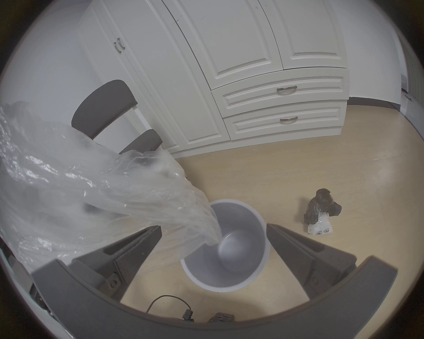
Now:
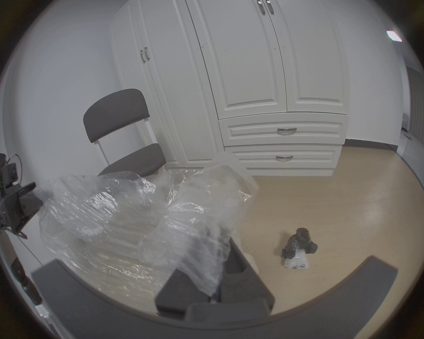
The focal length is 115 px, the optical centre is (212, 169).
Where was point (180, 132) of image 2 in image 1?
[174, 114]
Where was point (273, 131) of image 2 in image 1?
[273, 92]
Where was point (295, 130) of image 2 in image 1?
[296, 87]
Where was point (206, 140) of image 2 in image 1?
[202, 115]
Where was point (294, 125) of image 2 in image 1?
[294, 83]
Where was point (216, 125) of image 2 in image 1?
[210, 97]
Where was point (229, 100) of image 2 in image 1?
[219, 68]
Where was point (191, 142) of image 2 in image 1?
[187, 121]
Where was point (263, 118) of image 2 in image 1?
[259, 79]
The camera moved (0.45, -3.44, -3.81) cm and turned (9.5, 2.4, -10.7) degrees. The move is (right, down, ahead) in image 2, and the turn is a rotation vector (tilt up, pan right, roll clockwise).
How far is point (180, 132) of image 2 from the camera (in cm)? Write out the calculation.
In image 1: (174, 114)
Lens distortion: too large to triangulate
Estimated depth ≈ 82.3 cm
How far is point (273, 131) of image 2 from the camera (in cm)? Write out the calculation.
In image 1: (273, 92)
Lens distortion: too large to triangulate
Estimated depth ≈ 59.2 cm
